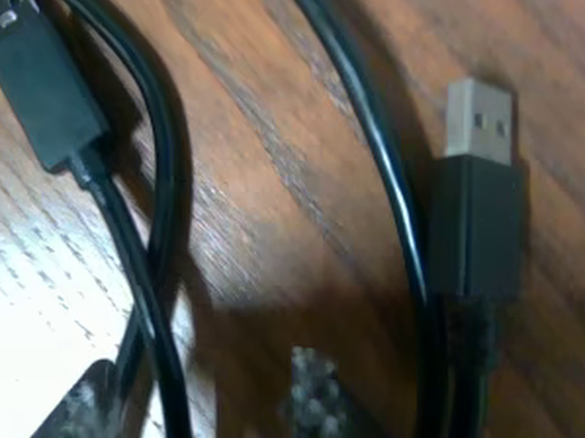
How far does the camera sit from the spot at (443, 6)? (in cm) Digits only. 11.0
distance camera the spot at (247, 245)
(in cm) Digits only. 11.2
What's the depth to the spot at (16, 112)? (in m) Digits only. 0.107
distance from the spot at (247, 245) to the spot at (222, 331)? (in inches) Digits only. 0.6
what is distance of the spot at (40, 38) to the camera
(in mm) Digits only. 107
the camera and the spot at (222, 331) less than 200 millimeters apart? yes
